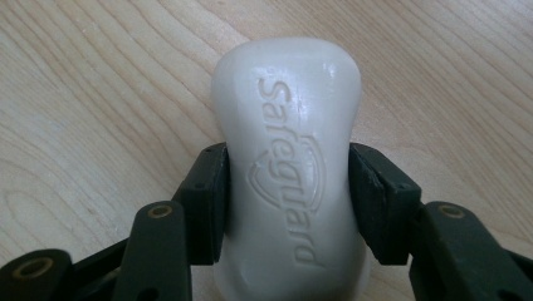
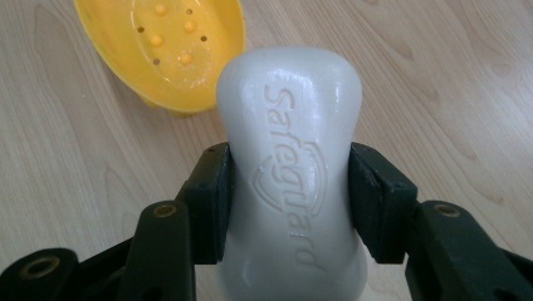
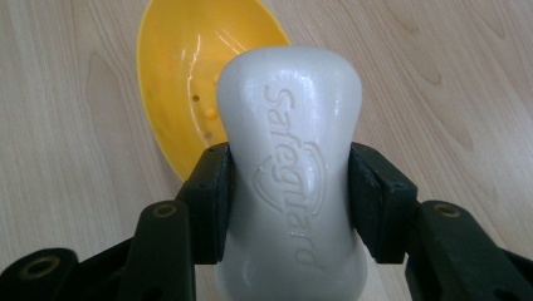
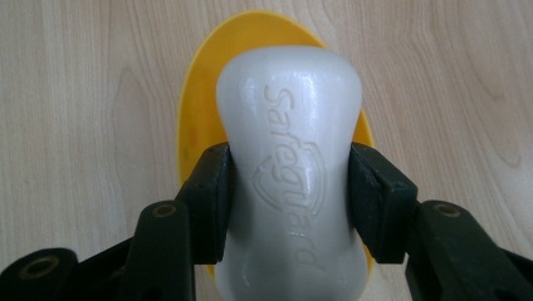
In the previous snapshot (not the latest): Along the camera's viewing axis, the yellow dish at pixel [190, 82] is 16.0 centimetres out.
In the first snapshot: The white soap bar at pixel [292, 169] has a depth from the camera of 6.9 centimetres.
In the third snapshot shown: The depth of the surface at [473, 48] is 20.1 centimetres.
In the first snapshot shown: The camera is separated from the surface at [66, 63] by 11.5 centimetres.
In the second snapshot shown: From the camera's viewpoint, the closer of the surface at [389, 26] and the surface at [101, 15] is the surface at [101, 15].
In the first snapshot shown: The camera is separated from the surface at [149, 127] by 11.2 centimetres.
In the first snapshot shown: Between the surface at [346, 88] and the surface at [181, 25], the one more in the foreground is the surface at [346, 88].
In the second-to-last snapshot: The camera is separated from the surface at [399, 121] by 18.8 centimetres.
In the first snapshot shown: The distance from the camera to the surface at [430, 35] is 11.2 centimetres.
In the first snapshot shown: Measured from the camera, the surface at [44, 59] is 11.5 centimetres away.
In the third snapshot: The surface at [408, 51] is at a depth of 19.8 centimetres.
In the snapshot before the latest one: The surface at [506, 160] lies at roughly 18.5 centimetres from the camera.
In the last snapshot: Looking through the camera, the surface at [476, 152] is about 16.5 centimetres away.
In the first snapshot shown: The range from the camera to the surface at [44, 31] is 11.6 centimetres.
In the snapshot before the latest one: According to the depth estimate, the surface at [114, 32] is 19.3 centimetres from the camera.
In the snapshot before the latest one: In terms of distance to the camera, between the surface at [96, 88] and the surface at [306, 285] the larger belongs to the surface at [96, 88].
